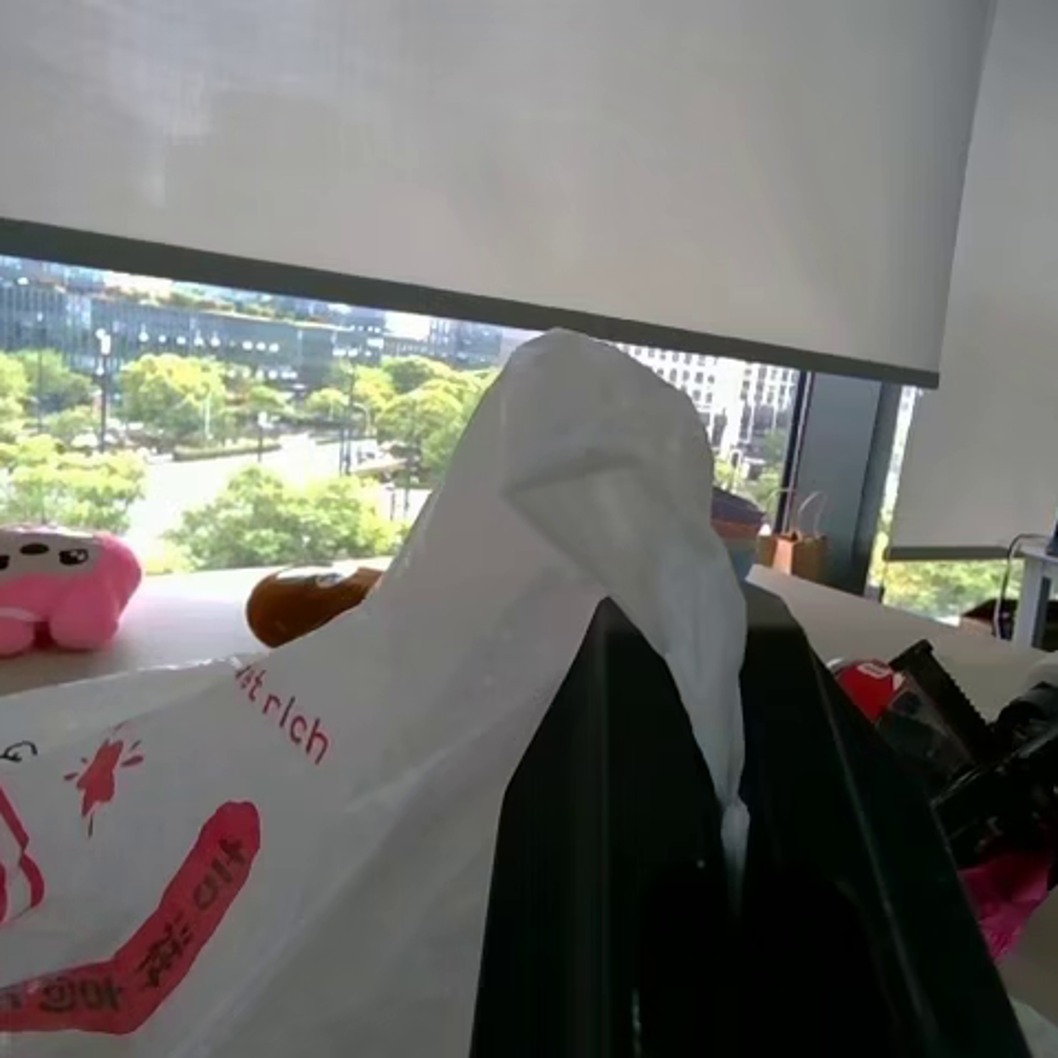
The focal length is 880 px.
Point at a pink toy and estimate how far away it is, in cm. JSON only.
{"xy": [25, 585], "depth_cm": 48.4}
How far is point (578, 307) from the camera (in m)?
1.01
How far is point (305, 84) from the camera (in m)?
0.82
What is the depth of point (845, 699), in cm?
6.8
